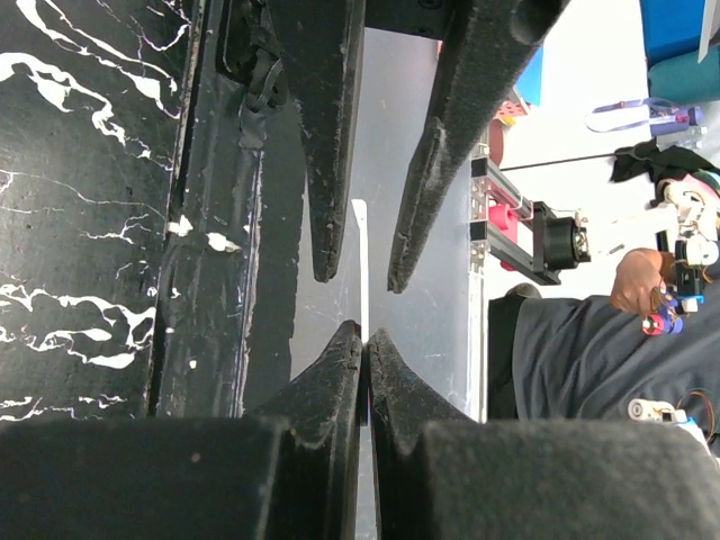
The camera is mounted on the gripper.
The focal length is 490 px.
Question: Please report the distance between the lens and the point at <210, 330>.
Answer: 35.1 cm

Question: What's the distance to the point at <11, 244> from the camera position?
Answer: 25.4 cm

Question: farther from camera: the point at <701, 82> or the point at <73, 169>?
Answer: the point at <701, 82>

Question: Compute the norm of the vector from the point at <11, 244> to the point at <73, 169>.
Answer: 5.5 cm

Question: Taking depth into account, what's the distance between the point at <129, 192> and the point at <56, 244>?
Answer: 5.6 cm

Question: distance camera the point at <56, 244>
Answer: 27.1 cm

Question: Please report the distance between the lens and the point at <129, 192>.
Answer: 30.9 cm

